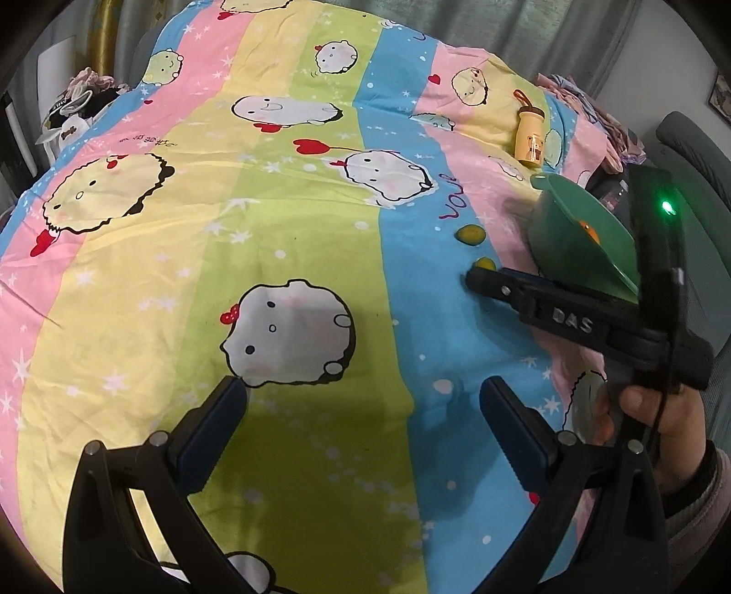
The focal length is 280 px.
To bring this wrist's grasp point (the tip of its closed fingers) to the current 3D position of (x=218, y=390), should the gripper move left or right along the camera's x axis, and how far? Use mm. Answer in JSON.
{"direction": "left", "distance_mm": 56}

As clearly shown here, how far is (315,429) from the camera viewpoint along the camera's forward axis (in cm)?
11.7

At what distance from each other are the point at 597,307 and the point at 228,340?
0.18 metres

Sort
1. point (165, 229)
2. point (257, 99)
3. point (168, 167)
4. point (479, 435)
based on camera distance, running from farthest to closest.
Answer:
point (257, 99), point (168, 167), point (165, 229), point (479, 435)

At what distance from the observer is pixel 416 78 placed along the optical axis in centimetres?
41.0

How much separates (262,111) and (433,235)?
30.1 cm

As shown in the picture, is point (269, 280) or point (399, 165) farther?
point (399, 165)

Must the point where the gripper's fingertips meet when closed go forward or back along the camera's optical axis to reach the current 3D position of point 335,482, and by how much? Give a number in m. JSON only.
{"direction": "back", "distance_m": 0.026}

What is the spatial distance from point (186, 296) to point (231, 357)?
0.05m

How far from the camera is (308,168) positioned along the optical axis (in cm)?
24.1

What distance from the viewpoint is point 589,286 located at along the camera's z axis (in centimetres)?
19.9

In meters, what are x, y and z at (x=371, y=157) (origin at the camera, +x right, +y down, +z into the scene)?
(0.005, -0.158, 0.287)

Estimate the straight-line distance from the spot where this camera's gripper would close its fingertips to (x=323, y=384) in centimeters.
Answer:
2.2

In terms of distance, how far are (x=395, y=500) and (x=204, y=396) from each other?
0.328 feet

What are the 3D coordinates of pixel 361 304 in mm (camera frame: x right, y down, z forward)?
(-3, 3, 170)

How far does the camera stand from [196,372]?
11.5 centimetres

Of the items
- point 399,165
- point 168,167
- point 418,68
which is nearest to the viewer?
point 168,167

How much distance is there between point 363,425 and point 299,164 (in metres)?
0.23

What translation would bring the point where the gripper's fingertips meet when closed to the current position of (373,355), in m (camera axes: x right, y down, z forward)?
(0.004, -0.004, 0.020)

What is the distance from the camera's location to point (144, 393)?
0.10 meters

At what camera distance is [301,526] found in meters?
0.09

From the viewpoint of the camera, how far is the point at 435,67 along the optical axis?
40.2cm

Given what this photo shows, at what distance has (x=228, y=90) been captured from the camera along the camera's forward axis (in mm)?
340

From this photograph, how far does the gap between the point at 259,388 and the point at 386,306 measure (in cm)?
9.0

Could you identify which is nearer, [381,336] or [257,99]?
[381,336]

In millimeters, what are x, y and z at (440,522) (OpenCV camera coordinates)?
(35, 108, 100)

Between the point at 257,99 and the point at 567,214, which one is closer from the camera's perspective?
the point at 567,214
